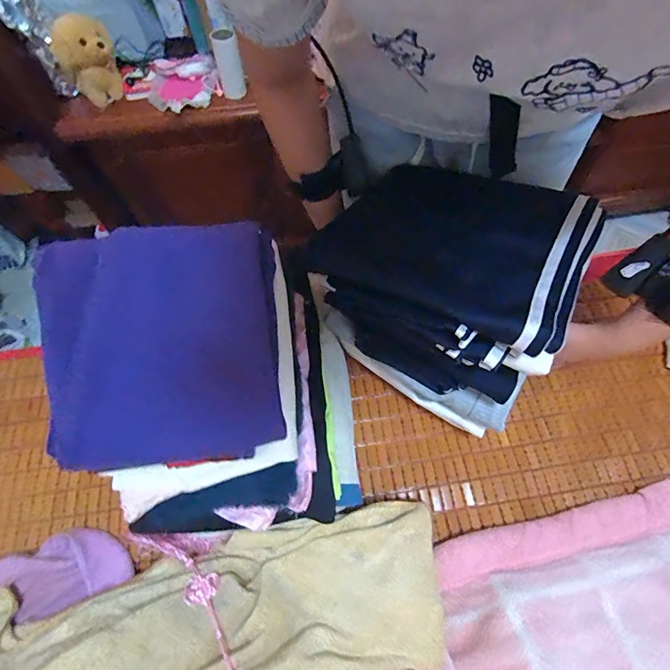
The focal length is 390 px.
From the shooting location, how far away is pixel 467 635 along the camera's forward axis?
16.12 inches

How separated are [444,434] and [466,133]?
1.231 ft

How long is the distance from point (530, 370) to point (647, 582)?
0.956 feet

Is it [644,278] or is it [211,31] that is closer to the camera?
[644,278]

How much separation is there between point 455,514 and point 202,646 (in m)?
0.310

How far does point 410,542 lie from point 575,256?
0.342 metres

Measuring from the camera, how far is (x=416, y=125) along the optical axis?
0.466 metres

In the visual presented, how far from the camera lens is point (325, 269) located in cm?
42.6

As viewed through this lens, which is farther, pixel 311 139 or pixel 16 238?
pixel 16 238

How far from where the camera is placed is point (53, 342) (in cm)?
33.1

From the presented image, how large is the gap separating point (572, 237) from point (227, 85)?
0.676 metres

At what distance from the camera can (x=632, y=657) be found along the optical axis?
1.322 feet

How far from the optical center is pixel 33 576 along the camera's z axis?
0.454 m

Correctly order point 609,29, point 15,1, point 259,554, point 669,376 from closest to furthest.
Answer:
point 609,29 < point 259,554 < point 669,376 < point 15,1

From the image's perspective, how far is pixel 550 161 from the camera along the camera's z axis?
1.636 feet

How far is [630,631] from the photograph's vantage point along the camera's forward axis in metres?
0.412

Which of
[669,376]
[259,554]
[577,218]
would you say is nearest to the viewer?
[577,218]

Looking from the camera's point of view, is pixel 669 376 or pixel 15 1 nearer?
pixel 669 376

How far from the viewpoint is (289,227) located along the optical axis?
1020 millimetres

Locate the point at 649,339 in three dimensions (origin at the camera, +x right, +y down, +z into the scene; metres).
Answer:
(0.337, 0.005, 0.423)

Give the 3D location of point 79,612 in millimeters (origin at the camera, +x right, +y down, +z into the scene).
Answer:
(-266, 290, 409)

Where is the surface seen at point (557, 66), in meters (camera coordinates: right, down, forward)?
(0.139, -0.168, 0.248)

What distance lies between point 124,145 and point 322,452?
28.30 inches
